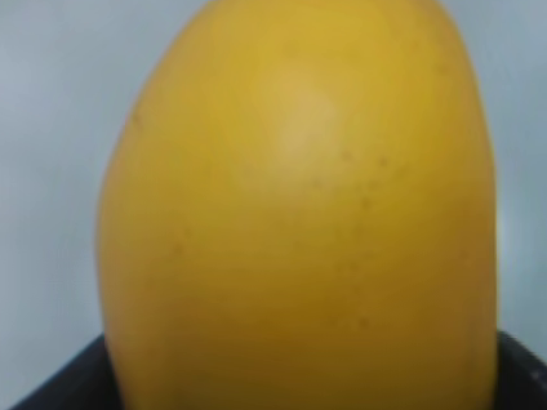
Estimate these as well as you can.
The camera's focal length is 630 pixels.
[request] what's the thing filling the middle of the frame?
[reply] It looks like a ripe mango.
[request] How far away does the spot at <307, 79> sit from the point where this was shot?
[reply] The camera is separated from the spot at <307, 79> by 3.3 inches.
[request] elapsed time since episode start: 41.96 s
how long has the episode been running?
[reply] It has been running for 41.96 s.
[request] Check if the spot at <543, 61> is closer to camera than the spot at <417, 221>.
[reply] no
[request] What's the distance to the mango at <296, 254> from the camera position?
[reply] In this image, the depth of the mango at <296, 254> is roughly 3.2 inches.
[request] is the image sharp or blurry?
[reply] Blurry, soft focus.
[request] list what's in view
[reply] A yellow mango with small dark specks, a plain greyish background, and dark gripper parts at the bottom corners.
